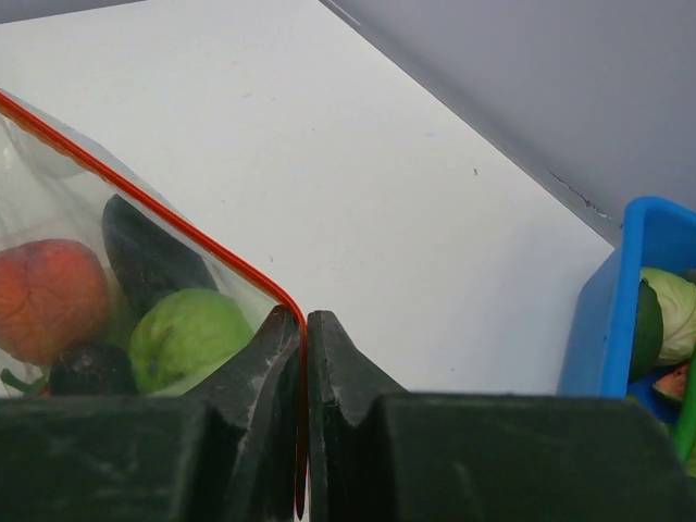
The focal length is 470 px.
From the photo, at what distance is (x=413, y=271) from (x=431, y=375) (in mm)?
119

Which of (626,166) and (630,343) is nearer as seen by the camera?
(630,343)

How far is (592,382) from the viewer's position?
39.3cm

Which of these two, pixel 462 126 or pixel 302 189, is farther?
pixel 462 126

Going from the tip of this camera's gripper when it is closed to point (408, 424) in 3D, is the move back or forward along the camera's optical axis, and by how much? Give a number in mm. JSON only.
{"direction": "back", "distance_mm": 111}

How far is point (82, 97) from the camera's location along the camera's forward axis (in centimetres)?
55.2

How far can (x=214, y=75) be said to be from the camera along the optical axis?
0.635m

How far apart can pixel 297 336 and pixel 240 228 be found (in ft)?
1.302

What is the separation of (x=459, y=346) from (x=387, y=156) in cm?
27.2

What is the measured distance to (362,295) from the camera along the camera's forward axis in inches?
19.19

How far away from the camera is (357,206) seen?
0.558 m

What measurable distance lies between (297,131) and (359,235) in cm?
17.9

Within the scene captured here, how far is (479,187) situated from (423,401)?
0.627 m

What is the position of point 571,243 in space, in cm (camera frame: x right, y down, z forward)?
(28.2, -2.3, 61.3)

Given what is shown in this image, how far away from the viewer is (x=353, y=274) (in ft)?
1.638

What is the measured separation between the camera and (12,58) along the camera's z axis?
0.561m

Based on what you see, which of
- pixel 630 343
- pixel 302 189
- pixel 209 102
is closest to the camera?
pixel 630 343

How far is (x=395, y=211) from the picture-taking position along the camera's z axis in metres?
0.569

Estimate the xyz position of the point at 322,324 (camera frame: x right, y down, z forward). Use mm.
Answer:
(-7, 16, 117)

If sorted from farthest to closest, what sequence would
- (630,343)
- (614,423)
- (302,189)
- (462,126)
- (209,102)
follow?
1. (462,126)
2. (209,102)
3. (302,189)
4. (630,343)
5. (614,423)

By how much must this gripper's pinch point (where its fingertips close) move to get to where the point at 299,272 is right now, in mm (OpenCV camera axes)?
(-37, -6, 335)

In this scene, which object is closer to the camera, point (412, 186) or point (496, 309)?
point (496, 309)

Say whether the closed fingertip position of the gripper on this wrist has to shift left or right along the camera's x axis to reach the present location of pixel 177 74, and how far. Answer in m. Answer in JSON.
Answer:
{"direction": "left", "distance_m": 0.217}

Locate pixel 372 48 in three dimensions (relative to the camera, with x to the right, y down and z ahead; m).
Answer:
(0.039, -0.349, 0.771)

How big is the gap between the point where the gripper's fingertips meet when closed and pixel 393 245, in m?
0.395

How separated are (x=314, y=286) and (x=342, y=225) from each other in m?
0.090

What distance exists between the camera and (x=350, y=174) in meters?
0.586
